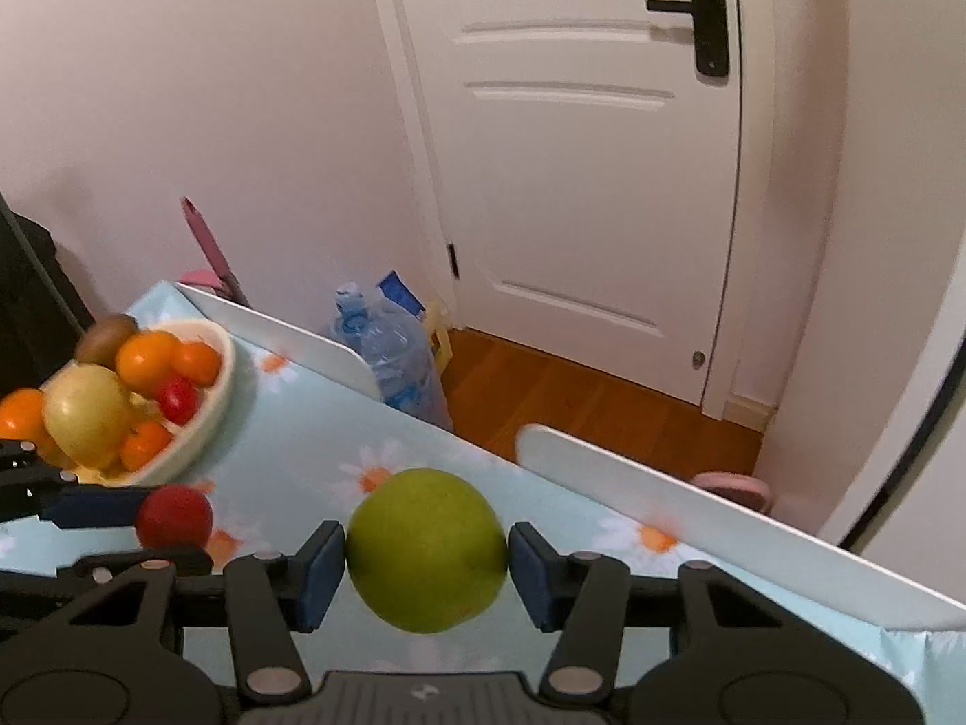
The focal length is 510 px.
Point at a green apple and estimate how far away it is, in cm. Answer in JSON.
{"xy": [424, 538], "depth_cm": 12.4}
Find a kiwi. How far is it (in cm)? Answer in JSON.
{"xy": [100, 342], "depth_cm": 36.0}
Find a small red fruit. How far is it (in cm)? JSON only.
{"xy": [173, 516], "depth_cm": 17.2}
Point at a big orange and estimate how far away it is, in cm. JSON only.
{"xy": [146, 358], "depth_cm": 35.6}
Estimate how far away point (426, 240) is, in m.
1.427
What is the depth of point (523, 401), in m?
1.356
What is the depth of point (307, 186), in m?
1.056
